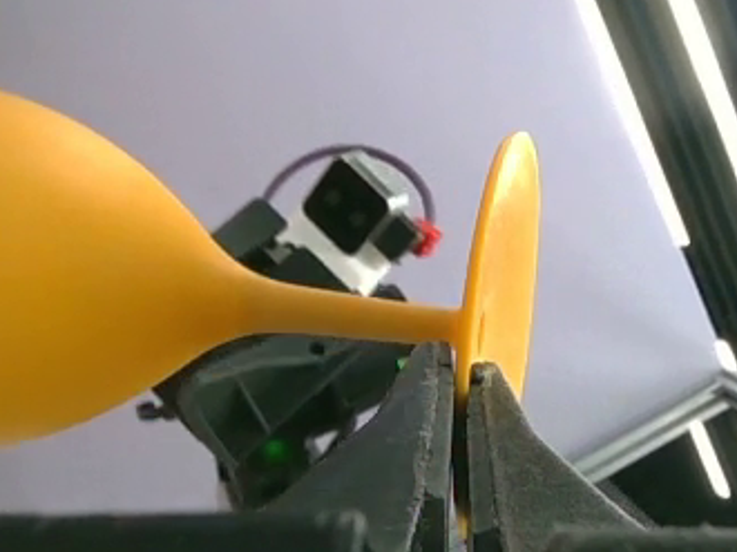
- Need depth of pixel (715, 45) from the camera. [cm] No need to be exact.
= 277
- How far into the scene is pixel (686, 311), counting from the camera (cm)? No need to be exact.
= 96
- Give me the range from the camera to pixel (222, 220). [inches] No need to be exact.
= 34
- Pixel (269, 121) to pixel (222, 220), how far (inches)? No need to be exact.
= 4
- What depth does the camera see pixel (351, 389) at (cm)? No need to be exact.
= 52
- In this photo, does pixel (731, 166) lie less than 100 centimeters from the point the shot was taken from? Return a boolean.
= False
